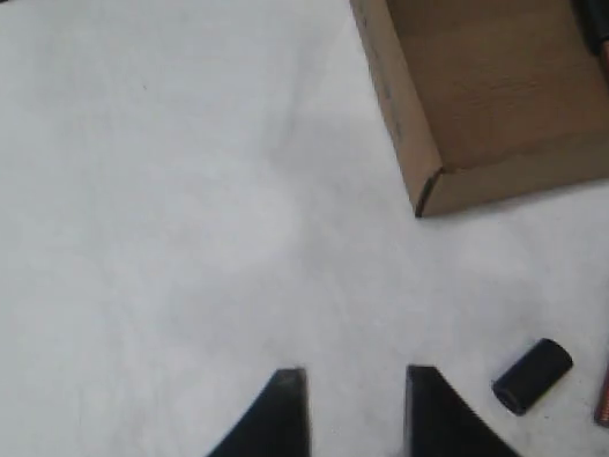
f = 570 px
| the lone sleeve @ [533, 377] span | 0.037 m |
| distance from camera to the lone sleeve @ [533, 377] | 0.253 m |
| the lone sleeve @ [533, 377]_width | 0.018 m |
